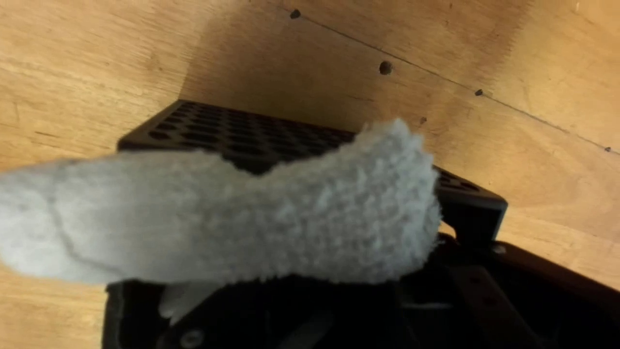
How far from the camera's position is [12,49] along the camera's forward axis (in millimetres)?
196

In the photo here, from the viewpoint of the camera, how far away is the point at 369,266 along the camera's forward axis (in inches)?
3.60

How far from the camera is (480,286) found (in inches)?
3.71

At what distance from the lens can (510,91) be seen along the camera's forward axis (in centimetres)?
27.1

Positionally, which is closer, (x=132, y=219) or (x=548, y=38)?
(x=132, y=219)

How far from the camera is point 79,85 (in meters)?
0.21

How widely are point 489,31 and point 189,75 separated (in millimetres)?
209

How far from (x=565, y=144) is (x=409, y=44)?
6.62 inches

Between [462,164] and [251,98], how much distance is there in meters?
0.17

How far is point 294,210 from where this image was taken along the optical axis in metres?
0.09

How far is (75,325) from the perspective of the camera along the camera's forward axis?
0.25m

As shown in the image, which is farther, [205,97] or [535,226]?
[535,226]

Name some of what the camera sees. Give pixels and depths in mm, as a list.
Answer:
- table [258,61]: 225 mm

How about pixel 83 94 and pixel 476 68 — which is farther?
pixel 476 68

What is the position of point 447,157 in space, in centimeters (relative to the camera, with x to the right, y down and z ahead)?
(10.6, -1.5, 27.7)

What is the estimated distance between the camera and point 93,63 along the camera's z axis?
20.6 cm

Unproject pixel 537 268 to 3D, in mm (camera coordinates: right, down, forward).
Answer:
(70, 28, 109)

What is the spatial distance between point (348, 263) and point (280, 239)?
1.9cm
